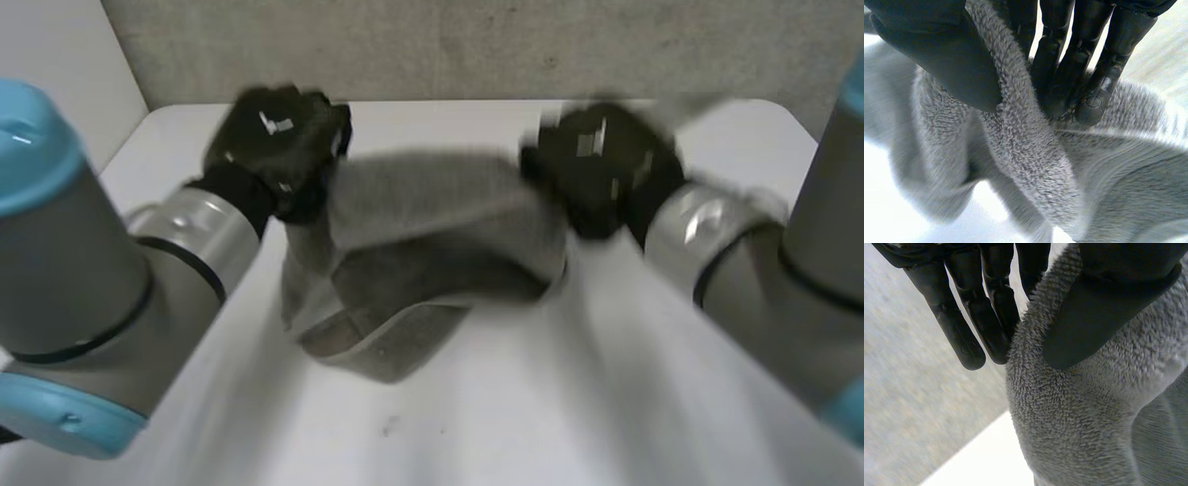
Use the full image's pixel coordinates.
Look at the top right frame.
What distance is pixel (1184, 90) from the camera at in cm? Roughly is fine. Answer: 54 cm
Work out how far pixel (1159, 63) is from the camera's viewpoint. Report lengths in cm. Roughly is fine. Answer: 57 cm
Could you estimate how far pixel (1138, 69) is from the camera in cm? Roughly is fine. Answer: 60 cm
